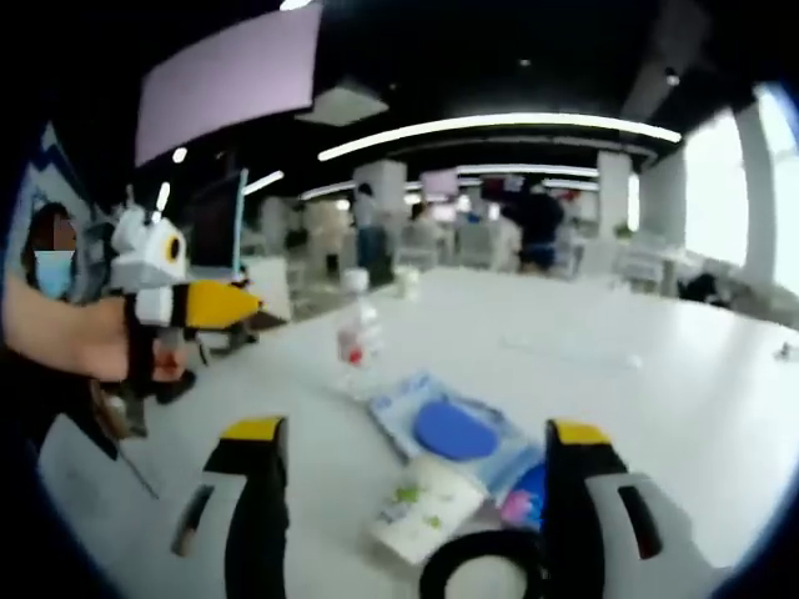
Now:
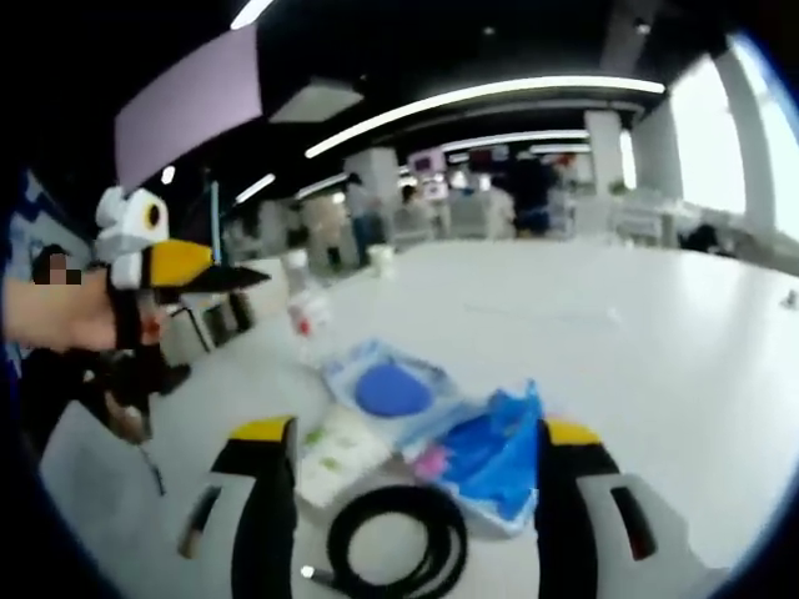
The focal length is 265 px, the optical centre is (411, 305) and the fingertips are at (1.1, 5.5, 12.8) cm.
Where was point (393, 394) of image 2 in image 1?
[458, 436]
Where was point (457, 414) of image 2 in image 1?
[528, 458]
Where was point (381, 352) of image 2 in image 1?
[433, 388]
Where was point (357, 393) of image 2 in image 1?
[416, 432]
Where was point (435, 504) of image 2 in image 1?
[526, 546]
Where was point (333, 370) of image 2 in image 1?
[381, 403]
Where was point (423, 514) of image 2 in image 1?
[517, 558]
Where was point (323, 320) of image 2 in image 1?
[377, 349]
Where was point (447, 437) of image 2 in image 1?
[523, 481]
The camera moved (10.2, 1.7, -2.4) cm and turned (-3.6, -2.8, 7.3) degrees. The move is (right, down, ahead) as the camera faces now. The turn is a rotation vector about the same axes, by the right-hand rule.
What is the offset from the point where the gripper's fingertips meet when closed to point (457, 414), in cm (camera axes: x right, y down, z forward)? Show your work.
Same point in image 1: (528, 458)
Lens distortion: too large to triangulate
Estimated depth ≈ 24.4 cm
Right of the camera ≈ 4.6 cm
Down from the camera ≈ 10.9 cm
From the fingertips = (right, down, depth) - fingertips = (4.6, 10.9, 24.4) - (1.1, 5.5, 12.8) = (3.5, 5.4, 11.6) cm
Between the fingers? no
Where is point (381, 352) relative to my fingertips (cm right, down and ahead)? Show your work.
Same point in image 1: (433, 388)
Lens distortion: small
With the camera's turn undone = (433, 388) rotated by (3.6, 2.8, -7.3) degrees = (455, 366)
Disparity in x = 455 - 381 = 74 px
Pixels from centre = 455 - 411 = 44 px
Depth = (focal length · move right - pixels from centre · move ahead) / disparity = (265 · 10.2 - 44 · (-2.4)) / 74 = (2703 - (-105.6)) / 74 = 2808.6 / 74 = 38.0 cm
Right of the camera ≈ -4.3 cm
Down from the camera ≈ 6.9 cm
From the fingertips = (right, down, depth) - fingertips = (-4.3, 6.9, 38.0) - (1.1, 5.5, 12.8) = (-5.4, 1.4, 25.2) cm
Between the fingers? no
